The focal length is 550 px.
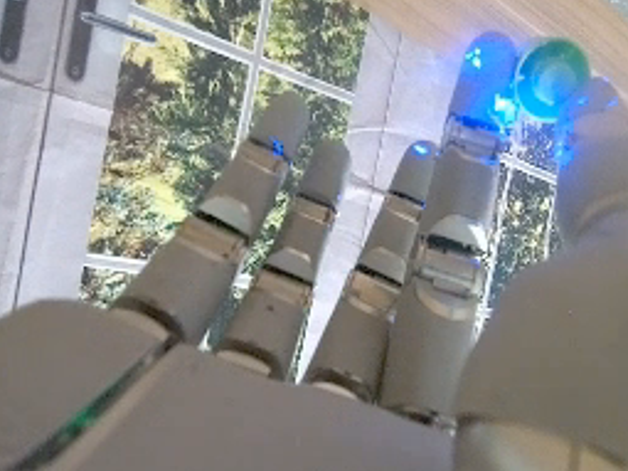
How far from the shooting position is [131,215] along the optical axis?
0.519 m

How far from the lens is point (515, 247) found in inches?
30.70

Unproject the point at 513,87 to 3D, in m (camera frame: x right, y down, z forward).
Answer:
(0.047, -0.032, 0.125)

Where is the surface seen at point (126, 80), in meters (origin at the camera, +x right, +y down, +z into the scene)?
(-0.156, -0.121, 0.497)

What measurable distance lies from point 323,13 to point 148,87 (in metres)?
0.192

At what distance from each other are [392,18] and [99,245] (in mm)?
363

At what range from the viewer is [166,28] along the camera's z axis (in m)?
0.507

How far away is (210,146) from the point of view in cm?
54.2

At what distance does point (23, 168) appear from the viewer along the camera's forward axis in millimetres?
473

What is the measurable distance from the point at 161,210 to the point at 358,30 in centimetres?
27.2

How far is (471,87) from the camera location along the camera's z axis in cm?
12.8

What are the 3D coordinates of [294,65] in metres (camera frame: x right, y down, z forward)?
(-0.016, -0.158, 0.570)

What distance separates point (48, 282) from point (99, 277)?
4.0 centimetres

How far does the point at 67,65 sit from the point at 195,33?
110mm

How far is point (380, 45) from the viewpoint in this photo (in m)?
0.617

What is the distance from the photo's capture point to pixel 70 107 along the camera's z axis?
48.0 centimetres

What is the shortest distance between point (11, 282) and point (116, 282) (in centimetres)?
8.1

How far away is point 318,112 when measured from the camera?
1.937 ft
